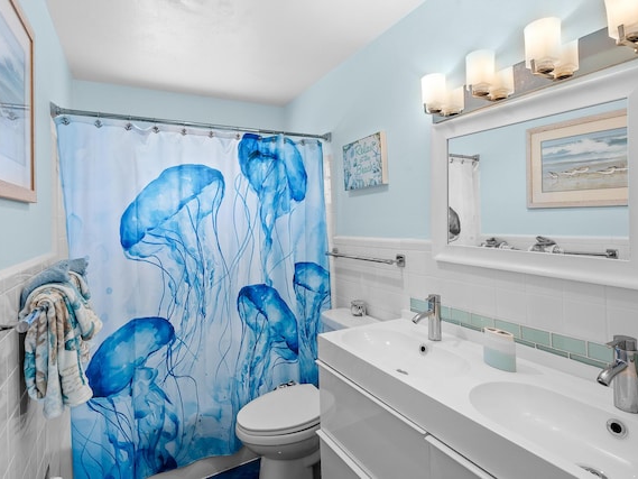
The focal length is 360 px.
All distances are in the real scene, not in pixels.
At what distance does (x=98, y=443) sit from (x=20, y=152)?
4.81 ft

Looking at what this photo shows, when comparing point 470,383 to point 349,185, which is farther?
point 349,185

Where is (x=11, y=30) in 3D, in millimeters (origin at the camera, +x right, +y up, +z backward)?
(-875, 593, -1003)

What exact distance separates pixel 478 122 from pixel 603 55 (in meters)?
0.45

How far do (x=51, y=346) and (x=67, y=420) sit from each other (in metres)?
1.26

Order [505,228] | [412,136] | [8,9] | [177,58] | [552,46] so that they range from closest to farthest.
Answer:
[8,9], [552,46], [505,228], [412,136], [177,58]

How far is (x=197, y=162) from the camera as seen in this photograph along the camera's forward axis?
199 cm

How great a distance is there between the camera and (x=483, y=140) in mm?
1478

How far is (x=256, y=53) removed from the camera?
2.12 meters

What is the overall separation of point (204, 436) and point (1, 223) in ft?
5.28

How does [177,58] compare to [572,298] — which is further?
[177,58]

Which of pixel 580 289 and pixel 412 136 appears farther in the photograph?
pixel 412 136

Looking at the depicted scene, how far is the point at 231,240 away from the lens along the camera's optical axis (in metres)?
2.06

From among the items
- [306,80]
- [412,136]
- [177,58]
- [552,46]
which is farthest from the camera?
[306,80]

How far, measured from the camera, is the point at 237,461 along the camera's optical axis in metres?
2.22

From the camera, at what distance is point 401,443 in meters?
1.13

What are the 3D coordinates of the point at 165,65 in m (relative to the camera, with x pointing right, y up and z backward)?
(-0.97, 1.09, -2.24)

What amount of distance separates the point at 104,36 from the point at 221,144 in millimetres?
803

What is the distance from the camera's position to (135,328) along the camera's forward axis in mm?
1825

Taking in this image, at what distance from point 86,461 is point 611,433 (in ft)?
7.04

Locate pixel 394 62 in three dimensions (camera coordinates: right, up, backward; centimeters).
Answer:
(40, 94, -191)

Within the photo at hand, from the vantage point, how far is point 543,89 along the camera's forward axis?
49.2 inches

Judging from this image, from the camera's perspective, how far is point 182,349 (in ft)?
6.39
